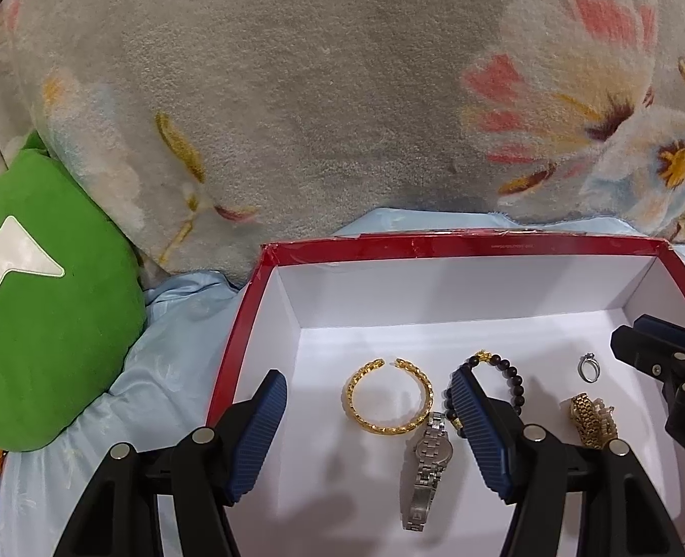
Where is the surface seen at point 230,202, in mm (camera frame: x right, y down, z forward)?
(-98, -66, 254)

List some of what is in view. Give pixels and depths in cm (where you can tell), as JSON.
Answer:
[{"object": "silver metal watch", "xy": [428, 468], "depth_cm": 15.9}, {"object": "dark bead bracelet", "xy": [515, 378]}, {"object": "grey floral blanket", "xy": [317, 88], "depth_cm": 18.3}, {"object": "red-rimmed white cardboard box", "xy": [469, 247], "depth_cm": 18.6}, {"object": "green plush cushion", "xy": [48, 326]}, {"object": "small silver ring", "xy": [588, 367]}]

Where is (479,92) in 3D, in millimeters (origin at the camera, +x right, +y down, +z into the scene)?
(92, -131, 174)

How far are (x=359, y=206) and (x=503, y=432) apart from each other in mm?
227

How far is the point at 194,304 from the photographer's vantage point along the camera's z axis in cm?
28.8

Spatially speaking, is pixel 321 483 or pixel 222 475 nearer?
pixel 222 475

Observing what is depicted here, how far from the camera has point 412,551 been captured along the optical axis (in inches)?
5.02

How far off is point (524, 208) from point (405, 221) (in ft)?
0.40

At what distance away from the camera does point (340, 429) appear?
0.19 metres

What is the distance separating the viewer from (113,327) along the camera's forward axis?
250mm

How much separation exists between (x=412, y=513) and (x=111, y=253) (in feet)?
1.11

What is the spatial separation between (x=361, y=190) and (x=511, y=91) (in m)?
0.15

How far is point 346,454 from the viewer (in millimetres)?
179

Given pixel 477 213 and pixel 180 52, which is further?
pixel 477 213

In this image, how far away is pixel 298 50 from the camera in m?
0.16

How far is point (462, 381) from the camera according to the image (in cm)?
10.1

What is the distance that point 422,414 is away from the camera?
189 mm

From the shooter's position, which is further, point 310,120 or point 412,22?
point 310,120
